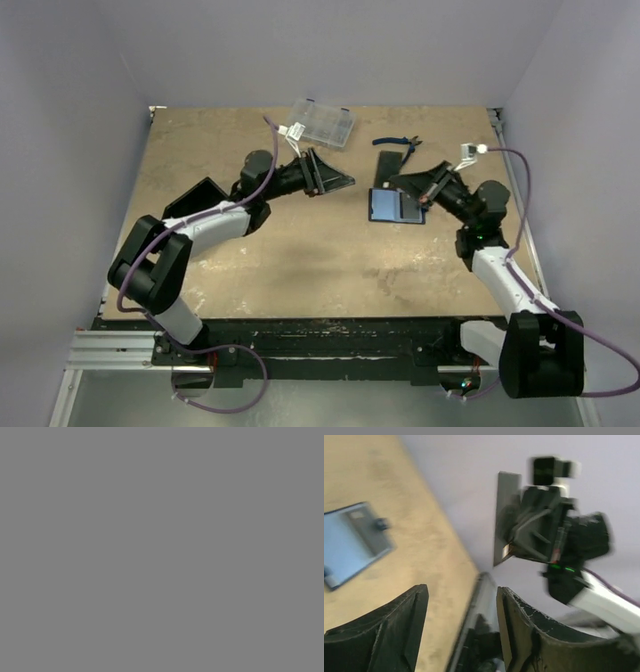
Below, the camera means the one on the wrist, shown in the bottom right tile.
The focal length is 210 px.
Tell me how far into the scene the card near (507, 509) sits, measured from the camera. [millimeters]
Estimated at 188 millimeters.
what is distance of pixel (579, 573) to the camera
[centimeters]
Close to 35.5 centimeters.
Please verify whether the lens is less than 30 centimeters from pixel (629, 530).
no
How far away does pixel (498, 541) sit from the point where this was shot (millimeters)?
I'd estimate 193 millimeters.
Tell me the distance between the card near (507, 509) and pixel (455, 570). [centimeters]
Roughly 42.1 centimeters.
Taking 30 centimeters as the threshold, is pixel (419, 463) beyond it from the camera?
yes
